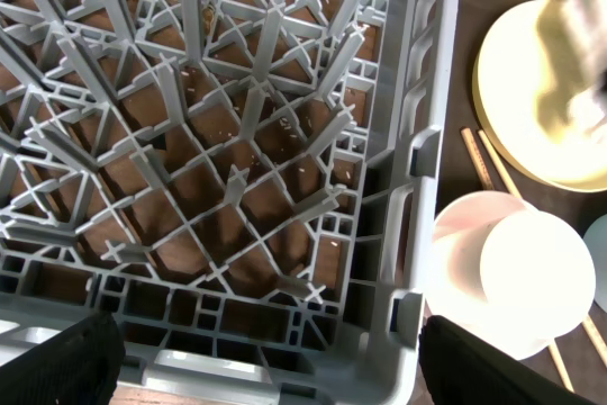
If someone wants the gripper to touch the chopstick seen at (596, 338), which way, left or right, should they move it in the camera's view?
right
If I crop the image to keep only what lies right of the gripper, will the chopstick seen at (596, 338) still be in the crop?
yes
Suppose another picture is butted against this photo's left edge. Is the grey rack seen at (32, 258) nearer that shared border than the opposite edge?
yes
